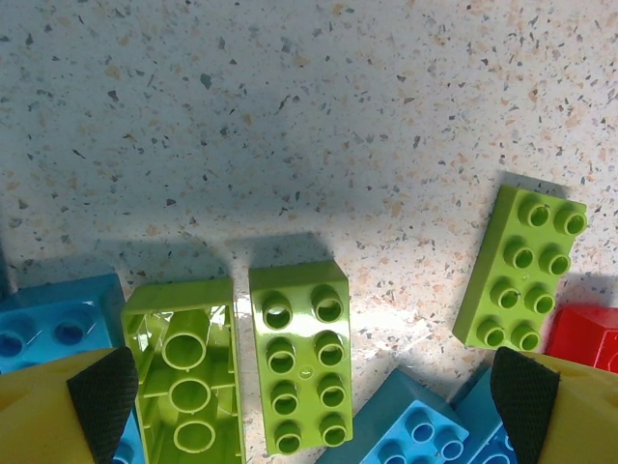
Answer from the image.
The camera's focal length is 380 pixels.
Input: Is the blue brick located at (x=50, y=323) less than 0.1 m from where the fingers end? Write 1 for yes and 0 for no.
Output: 1
Input: How far ahead of the fingertips is the light green lego located at (x=179, y=328), measured along the gripper's pointing direction (meters)? Digits only.
Output: 0.020
Input: What is the separation between the fingertips and the green brick located at (x=533, y=229) (meters)? Digits only.
Output: 0.099
Input: Estimate how far the light green lego located at (x=179, y=328) sits to the left or right of the gripper tips. I need it in meters. Digits only. Positive means right.
Output: -0.041
